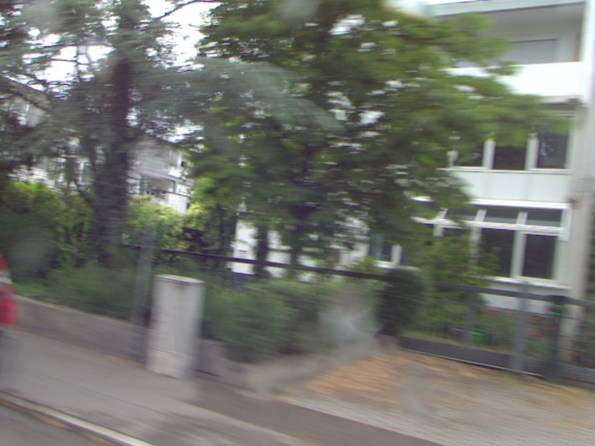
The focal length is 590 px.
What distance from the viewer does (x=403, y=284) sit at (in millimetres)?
11173

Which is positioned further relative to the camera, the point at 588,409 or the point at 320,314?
the point at 588,409

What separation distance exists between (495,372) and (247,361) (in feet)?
19.9

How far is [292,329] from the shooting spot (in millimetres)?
7257

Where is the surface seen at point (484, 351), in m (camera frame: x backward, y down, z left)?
(-11.30, 2.27, -3.36)

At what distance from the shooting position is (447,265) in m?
15.2

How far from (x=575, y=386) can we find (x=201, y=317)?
719cm

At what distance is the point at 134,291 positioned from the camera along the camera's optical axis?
717 centimetres

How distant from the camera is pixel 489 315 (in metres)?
13.0

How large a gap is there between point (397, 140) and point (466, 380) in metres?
3.78

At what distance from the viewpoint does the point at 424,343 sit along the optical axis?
11.7 meters

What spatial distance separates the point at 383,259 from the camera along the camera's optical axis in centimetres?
1887

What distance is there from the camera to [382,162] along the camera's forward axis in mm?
9497

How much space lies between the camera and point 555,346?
35.1 ft

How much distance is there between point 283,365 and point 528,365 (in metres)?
5.84

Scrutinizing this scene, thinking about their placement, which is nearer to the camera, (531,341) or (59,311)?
(59,311)

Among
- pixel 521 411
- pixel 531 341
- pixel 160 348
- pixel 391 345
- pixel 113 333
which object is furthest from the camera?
pixel 531 341

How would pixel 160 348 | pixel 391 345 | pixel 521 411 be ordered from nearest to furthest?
1. pixel 160 348
2. pixel 521 411
3. pixel 391 345

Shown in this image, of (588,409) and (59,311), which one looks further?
(588,409)

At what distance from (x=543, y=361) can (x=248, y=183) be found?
21.2 feet

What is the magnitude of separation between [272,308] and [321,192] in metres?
3.80

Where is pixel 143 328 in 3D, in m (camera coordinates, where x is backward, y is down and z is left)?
(-7.02, 1.24, 1.88)

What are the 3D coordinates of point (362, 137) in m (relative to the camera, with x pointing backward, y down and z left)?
(-10.58, -1.40, -1.08)
